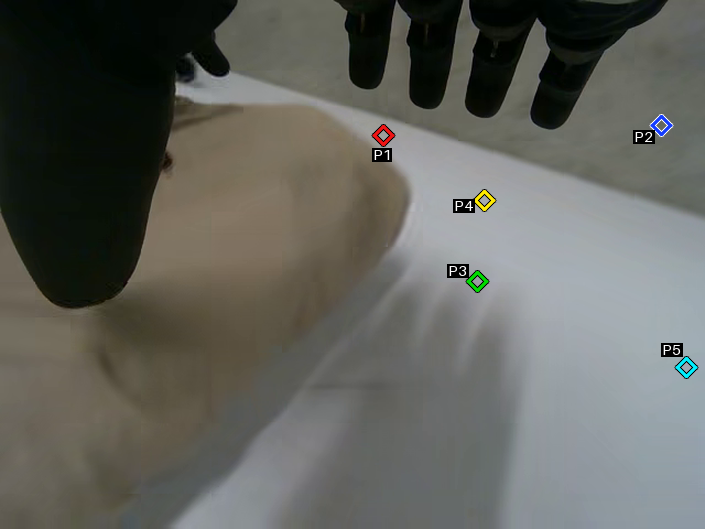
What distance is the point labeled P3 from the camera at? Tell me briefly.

28.3 centimeters.

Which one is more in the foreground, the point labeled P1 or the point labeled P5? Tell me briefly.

The point labeled P5, by the look of it.

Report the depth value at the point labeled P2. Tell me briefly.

Maybe 50.7 centimeters.

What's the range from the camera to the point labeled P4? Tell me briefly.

It's 42.2 centimeters away.

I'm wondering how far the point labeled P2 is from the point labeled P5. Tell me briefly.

They're about 38.8 centimeters apart.

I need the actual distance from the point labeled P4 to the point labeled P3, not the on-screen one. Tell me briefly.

Around 16.3 centimeters.

